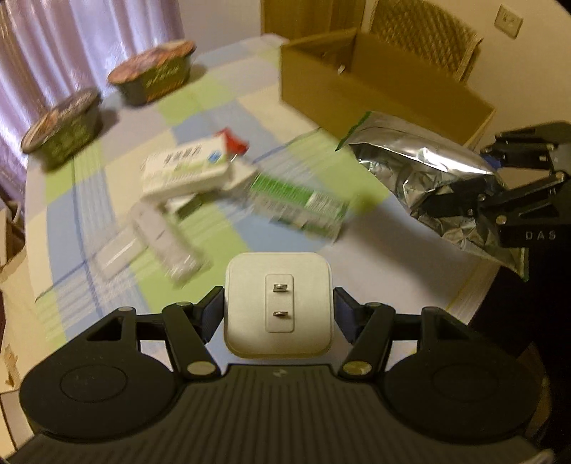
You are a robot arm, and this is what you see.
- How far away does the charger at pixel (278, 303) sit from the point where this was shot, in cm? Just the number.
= 12.7
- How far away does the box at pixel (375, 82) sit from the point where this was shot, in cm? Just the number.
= 50.1
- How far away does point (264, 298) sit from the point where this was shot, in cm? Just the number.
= 12.9
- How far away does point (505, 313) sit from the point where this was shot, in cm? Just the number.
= 27.8
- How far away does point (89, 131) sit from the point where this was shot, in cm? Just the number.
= 38.9
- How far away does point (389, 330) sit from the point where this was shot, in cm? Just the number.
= 7.9
